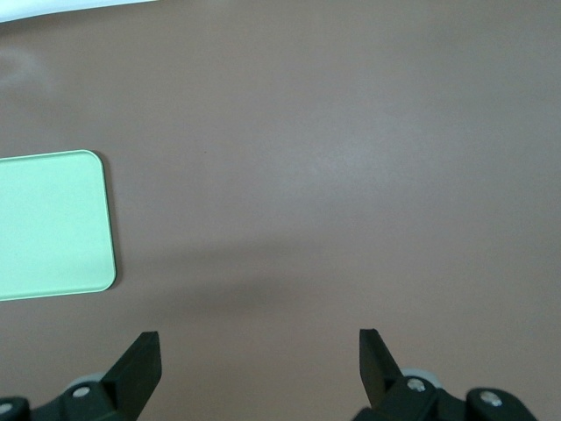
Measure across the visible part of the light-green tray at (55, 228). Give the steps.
Real size ~ 26.5 cm
Edge pixels: (45, 154), (58, 294)
Apparent size = sqrt((58 - 45)**2 + (294 - 154)**2) = 141 px
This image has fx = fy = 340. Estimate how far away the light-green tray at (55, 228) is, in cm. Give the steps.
Distance from the camera = focal length * real size / apparent size = 340 * 26.5 / 141 = 63.9 cm
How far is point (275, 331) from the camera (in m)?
0.64
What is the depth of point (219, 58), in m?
0.62
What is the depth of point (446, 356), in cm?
62.9
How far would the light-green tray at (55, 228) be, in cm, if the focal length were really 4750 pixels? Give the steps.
Distance from the camera = focal length * real size / apparent size = 4750 * 26.5 / 141 = 892.7 cm
